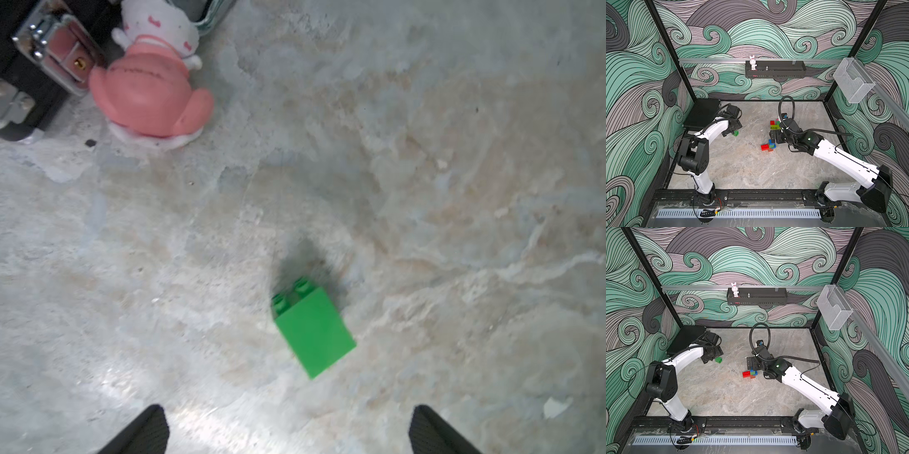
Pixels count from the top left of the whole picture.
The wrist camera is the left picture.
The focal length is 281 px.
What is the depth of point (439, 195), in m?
0.191
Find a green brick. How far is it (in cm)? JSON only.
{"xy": [312, 333], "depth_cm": 15.3}
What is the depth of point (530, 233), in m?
0.200
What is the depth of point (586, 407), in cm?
21.3
